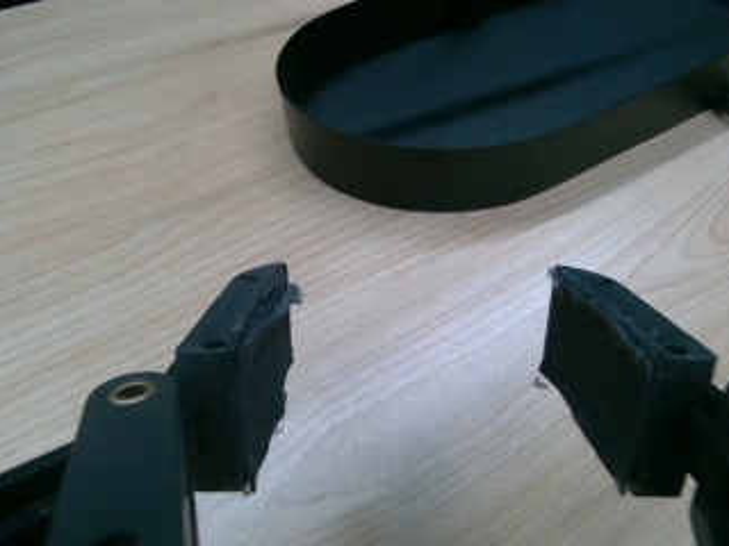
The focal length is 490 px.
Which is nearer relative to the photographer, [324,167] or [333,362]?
[333,362]

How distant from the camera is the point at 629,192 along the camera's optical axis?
199mm

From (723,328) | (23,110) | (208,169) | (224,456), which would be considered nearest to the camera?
(224,456)

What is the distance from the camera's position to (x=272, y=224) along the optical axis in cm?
20.2

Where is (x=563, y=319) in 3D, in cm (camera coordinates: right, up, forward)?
(3.8, -0.9, 9.3)

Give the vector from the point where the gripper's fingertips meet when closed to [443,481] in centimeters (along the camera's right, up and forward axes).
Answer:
(0.9, -4.9, 1.8)

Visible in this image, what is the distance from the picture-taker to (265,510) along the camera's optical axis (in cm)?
12.9

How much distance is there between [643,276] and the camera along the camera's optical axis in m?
0.170

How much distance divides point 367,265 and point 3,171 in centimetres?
19.1

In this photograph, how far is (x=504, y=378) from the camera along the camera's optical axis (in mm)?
148

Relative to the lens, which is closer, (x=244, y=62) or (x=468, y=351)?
(x=468, y=351)

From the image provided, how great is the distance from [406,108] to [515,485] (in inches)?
7.26

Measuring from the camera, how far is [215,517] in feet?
0.421

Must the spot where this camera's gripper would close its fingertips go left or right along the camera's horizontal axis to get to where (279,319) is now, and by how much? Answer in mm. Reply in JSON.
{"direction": "left", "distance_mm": 27}

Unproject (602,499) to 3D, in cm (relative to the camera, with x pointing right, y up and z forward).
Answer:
(6.0, -5.8, 12.4)

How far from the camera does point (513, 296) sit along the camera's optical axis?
6.62 inches

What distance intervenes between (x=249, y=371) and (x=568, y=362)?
0.058 m

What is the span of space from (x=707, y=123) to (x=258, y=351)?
0.243m

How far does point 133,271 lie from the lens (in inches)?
7.47

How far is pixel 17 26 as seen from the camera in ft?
1.180

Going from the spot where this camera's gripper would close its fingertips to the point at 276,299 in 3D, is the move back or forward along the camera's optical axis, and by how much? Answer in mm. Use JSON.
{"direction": "back", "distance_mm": 20}

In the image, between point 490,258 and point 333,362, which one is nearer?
point 333,362

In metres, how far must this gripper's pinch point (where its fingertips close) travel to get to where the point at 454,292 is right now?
0.062

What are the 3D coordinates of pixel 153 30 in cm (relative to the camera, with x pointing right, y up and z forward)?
(-14.6, 16.9, 34.1)

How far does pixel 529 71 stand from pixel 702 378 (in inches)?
9.26

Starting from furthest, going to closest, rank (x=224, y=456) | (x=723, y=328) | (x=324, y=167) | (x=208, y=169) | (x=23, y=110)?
1. (x=23, y=110)
2. (x=208, y=169)
3. (x=324, y=167)
4. (x=723, y=328)
5. (x=224, y=456)
